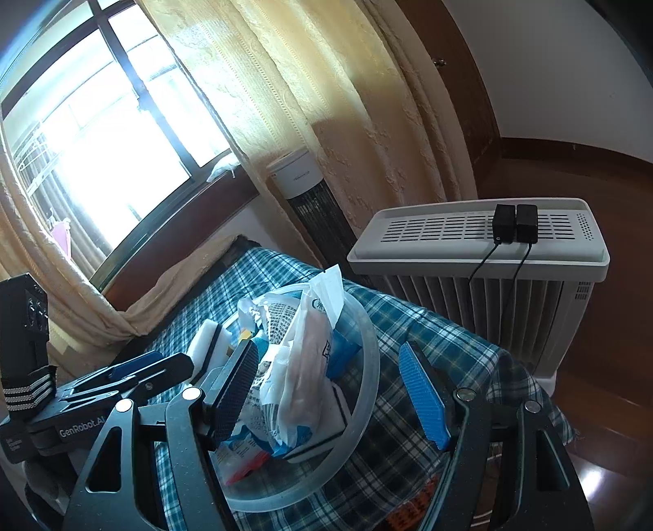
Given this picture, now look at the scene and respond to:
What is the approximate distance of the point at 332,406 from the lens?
0.148 metres

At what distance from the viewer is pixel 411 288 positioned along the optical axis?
523mm

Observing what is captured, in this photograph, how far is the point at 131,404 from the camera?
62 millimetres

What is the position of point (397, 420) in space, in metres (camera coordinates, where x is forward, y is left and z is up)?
(0.143, -0.047, -0.095)

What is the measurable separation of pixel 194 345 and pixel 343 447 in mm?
142

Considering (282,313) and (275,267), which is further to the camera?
(275,267)

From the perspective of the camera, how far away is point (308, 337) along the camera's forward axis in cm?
15.3

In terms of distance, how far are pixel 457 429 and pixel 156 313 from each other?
0.665m

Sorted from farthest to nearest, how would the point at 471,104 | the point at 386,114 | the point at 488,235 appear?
the point at 471,104
the point at 386,114
the point at 488,235

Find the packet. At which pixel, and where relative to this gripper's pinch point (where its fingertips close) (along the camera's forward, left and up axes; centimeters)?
[302,351], offset (1.5, 1.6, -0.8)

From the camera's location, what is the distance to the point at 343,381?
188 mm

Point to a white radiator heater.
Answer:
(482, 262)

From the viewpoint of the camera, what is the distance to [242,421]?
12.5cm

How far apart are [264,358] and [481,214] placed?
0.489 metres

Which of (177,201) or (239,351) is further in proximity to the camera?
(177,201)

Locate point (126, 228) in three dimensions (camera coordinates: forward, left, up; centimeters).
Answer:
(61.1, 64.6, 15.6)

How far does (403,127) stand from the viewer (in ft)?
2.548

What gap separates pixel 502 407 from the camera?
0.066 meters

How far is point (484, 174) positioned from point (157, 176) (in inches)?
80.51
